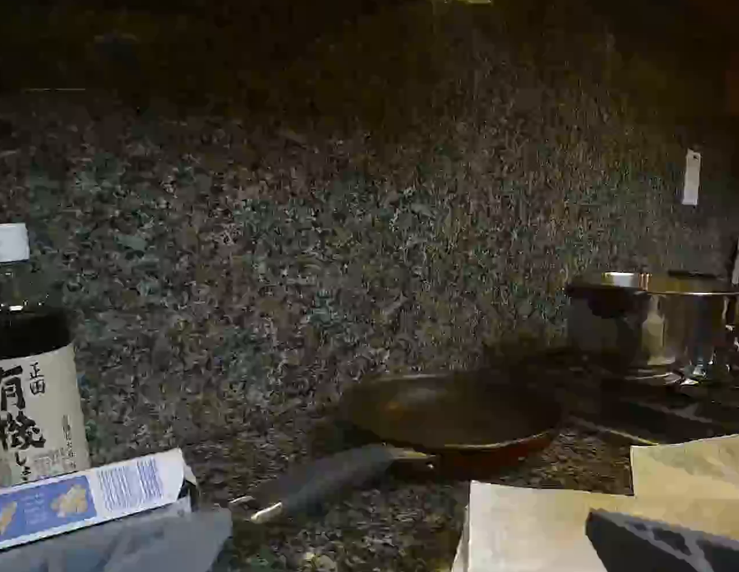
Q: So how far away from us is the spot at 538,392 in this picture?
A) 7.3 inches
B) 20.9 inches
C) 12.4 inches
A: B
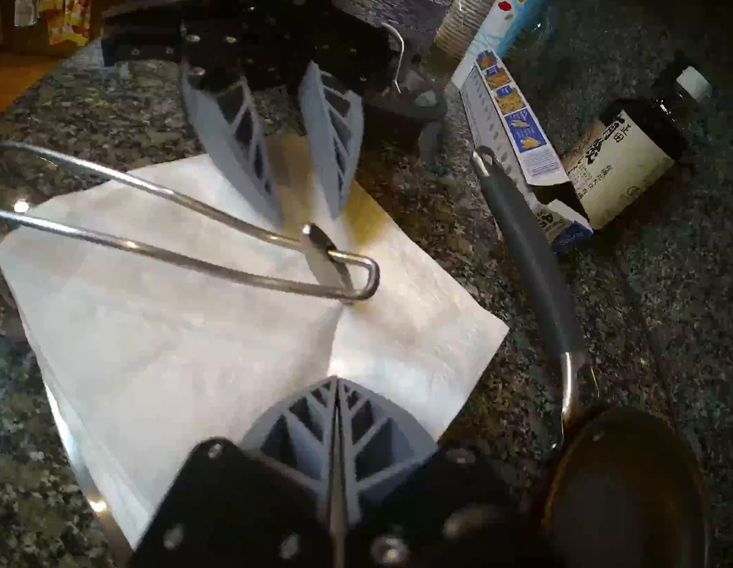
Q: So how far away from us is the spot at 177,127 in this picture?
A) 9.2 inches
B) 5.7 inches
A: A
